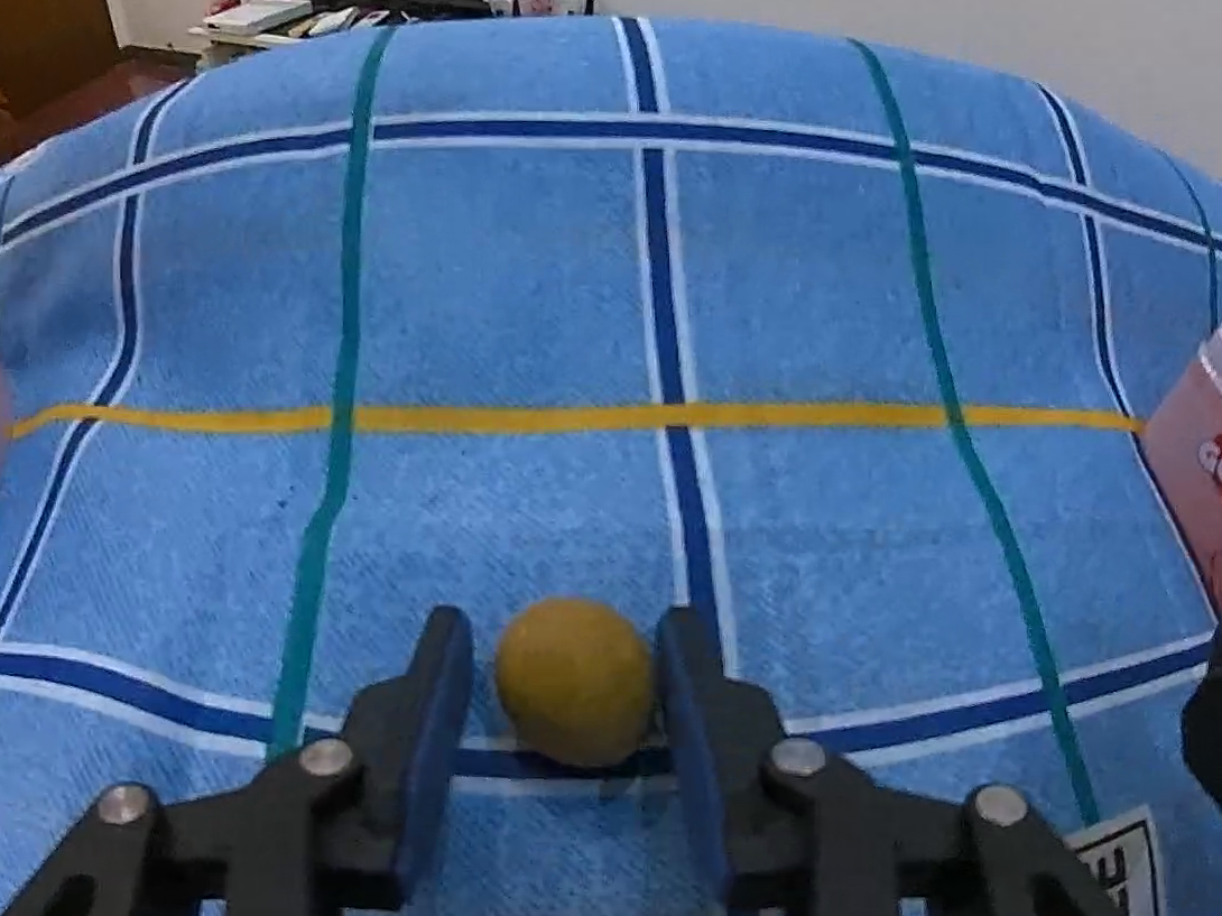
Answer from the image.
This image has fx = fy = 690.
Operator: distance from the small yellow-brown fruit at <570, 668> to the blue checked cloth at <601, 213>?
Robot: 116 mm
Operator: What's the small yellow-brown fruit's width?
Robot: 25 mm
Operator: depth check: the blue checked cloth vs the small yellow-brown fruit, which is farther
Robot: the blue checked cloth
